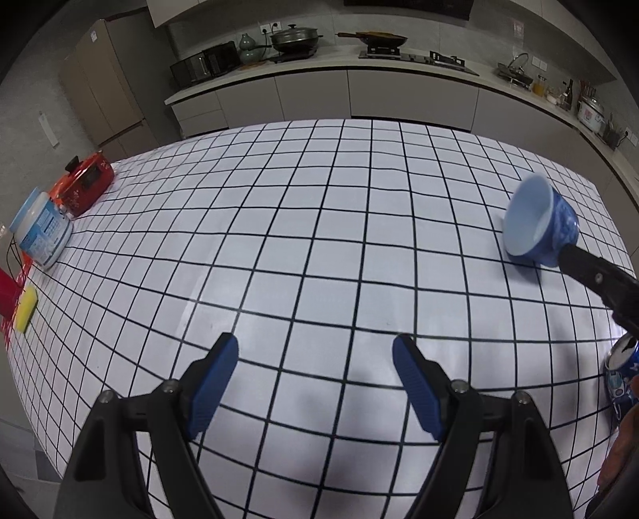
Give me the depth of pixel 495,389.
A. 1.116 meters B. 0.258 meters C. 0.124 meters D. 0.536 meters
C
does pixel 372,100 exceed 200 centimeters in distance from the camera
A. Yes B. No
B
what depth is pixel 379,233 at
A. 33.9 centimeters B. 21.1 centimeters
B
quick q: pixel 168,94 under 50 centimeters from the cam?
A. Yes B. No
B
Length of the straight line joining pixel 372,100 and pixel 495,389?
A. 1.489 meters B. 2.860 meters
A
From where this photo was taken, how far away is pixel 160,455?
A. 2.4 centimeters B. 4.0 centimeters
B
